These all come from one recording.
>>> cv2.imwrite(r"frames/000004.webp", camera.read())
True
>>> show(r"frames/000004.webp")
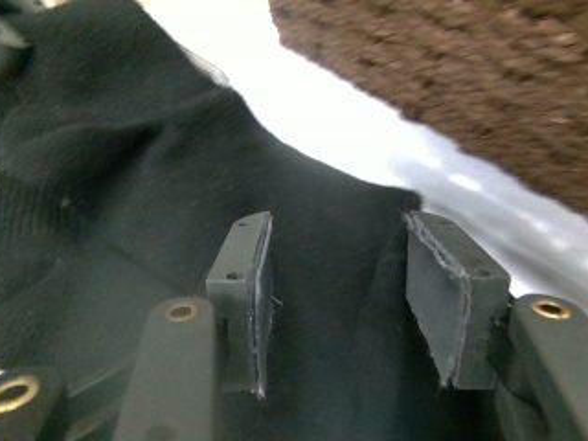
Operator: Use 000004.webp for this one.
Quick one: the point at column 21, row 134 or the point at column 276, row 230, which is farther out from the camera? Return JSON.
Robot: {"result": "point at column 21, row 134"}
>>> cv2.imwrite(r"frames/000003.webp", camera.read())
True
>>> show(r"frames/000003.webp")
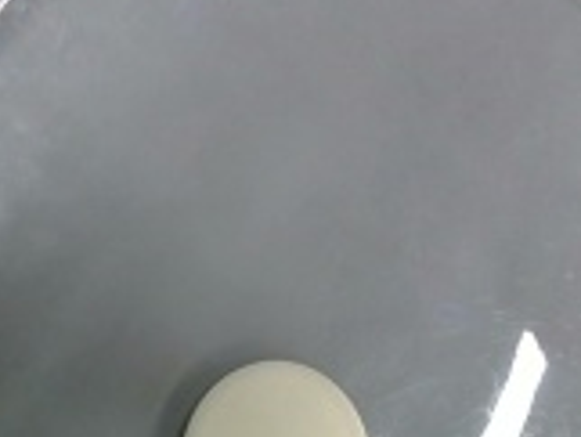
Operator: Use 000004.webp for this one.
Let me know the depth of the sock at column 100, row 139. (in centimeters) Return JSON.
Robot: {"result_cm": 15.0}
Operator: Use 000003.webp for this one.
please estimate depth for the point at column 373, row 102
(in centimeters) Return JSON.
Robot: {"result_cm": 16.8}
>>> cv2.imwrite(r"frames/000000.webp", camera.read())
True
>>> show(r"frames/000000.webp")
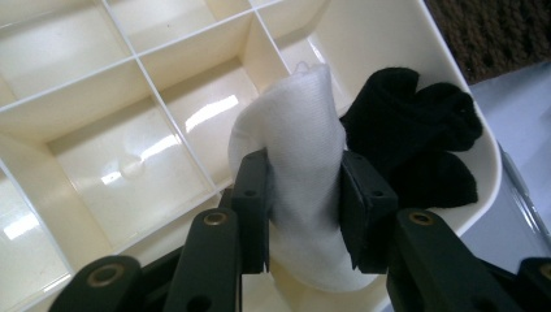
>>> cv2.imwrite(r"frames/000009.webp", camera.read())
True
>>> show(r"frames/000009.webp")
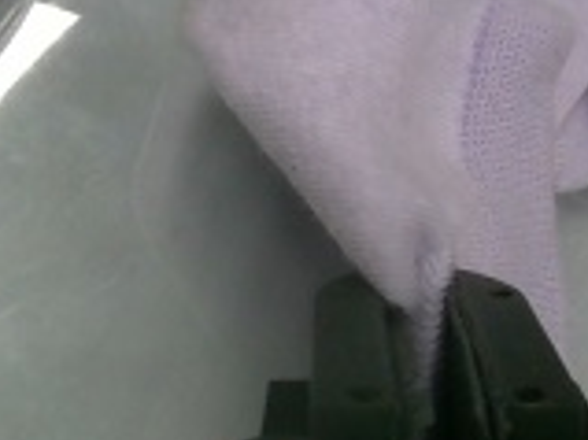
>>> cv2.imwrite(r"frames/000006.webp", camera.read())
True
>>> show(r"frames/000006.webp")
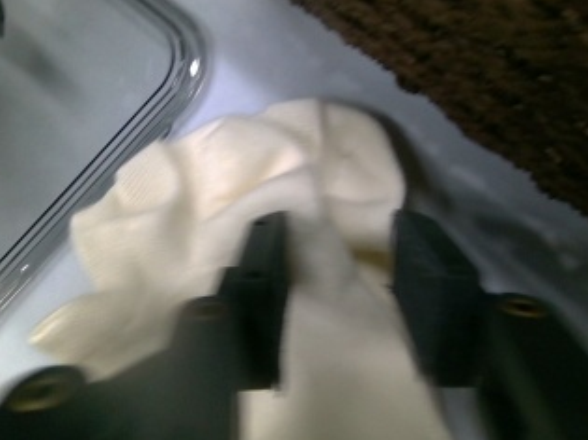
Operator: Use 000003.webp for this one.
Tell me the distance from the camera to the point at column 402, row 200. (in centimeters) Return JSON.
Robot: {"result_cm": 16.6}
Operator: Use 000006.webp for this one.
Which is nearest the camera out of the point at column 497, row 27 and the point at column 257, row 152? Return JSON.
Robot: {"result": "point at column 497, row 27"}
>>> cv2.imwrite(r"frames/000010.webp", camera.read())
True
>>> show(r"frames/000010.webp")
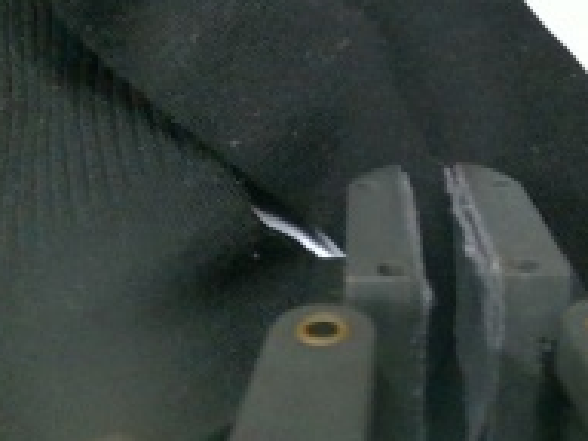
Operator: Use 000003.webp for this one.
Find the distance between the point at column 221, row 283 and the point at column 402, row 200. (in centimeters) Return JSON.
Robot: {"result_cm": 4.4}
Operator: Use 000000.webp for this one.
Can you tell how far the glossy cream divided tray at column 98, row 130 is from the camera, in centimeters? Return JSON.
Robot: {"result_cm": 14.7}
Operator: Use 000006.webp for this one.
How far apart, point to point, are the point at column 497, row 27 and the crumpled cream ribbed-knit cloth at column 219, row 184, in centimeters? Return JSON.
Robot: {"result_cm": 7.9}
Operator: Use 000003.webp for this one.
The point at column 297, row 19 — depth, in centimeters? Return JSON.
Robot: {"result_cm": 16.4}
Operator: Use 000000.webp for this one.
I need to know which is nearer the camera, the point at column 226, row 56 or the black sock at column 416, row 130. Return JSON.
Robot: {"result": "black sock at column 416, row 130"}
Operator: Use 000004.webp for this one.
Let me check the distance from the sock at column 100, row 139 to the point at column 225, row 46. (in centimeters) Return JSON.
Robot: {"result_cm": 8.6}
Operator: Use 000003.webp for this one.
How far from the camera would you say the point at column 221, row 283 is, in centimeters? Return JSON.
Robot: {"result_cm": 14.6}
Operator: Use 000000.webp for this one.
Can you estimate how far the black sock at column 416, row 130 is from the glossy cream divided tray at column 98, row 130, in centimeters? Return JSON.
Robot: {"result_cm": 15.2}
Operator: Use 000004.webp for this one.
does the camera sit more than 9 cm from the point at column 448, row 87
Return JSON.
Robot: {"result": true}
